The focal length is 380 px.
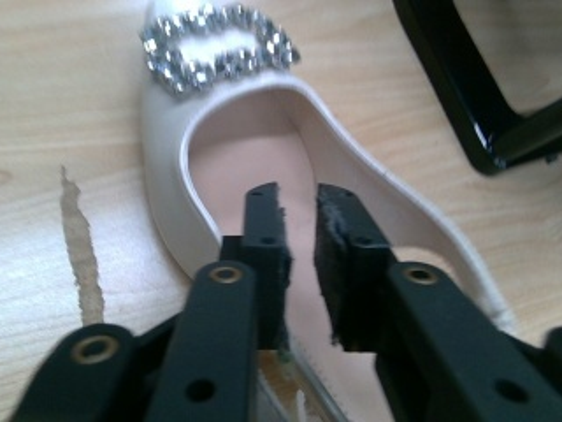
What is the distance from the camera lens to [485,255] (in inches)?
8.49

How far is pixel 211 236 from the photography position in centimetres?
11.3

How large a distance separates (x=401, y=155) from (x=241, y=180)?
0.096 metres

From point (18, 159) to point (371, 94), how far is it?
182 mm

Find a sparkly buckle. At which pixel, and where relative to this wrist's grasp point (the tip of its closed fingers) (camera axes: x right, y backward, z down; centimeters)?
(218,46), offset (-2.8, -3.6, -6.6)

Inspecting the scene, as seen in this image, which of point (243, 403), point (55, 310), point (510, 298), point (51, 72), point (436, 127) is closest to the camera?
point (243, 403)

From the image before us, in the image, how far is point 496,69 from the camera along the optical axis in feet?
0.895

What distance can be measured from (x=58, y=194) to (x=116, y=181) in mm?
23

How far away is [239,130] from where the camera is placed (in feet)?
0.606

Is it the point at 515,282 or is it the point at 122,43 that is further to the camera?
the point at 515,282

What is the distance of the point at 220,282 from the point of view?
71 millimetres

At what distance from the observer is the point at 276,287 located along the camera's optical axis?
0.270ft

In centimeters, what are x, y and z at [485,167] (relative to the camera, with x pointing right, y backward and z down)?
(11.9, -22.9, -2.5)

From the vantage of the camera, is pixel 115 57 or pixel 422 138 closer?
pixel 115 57

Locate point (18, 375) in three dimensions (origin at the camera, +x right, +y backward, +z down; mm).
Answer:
(-90, -125, 56)

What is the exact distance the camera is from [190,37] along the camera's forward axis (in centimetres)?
14.5

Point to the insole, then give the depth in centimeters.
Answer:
(239, 148), 18.2 centimeters

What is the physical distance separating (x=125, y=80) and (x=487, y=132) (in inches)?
7.92

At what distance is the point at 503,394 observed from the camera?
5.1 cm
